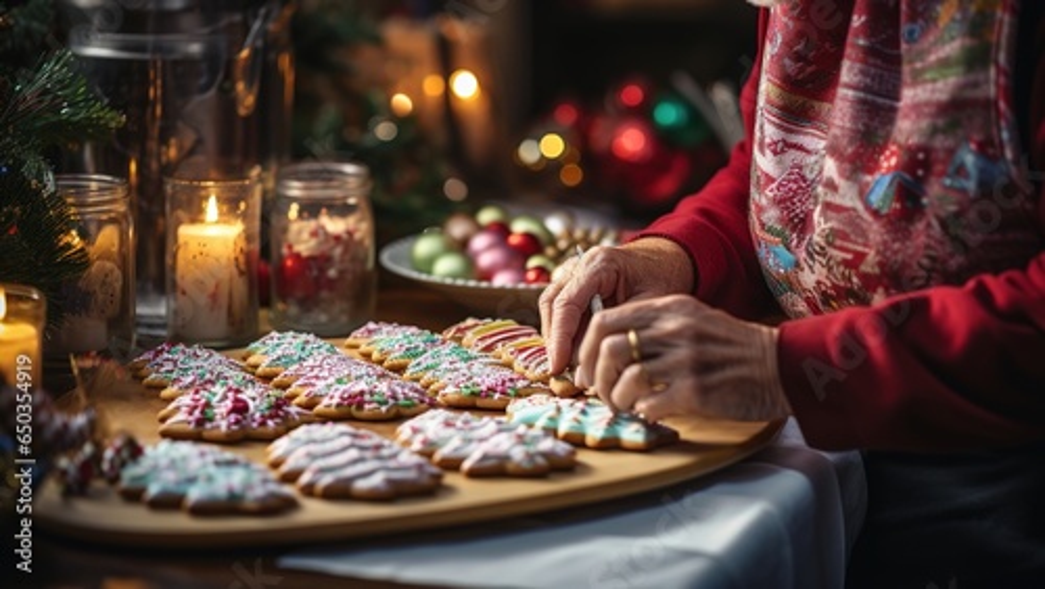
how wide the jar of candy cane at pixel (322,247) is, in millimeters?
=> 72 mm
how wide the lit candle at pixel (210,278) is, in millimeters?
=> 49 mm
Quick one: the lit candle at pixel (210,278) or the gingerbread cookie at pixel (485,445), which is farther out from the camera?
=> The lit candle
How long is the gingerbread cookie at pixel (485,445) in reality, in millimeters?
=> 100 mm
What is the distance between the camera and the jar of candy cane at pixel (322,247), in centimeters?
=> 161.5 cm
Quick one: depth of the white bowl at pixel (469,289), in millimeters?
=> 1640 mm
